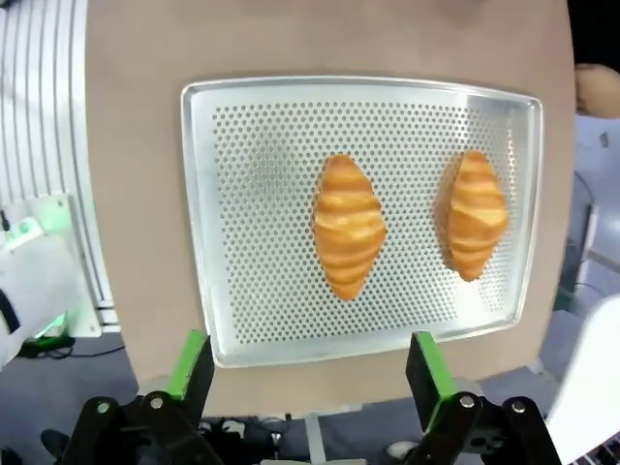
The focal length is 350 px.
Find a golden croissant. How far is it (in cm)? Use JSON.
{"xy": [350, 227], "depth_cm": 31.4}
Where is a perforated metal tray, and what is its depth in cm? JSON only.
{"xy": [259, 136], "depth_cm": 32.5}
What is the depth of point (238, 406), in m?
0.42
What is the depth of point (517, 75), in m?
0.34
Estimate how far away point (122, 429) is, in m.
0.08
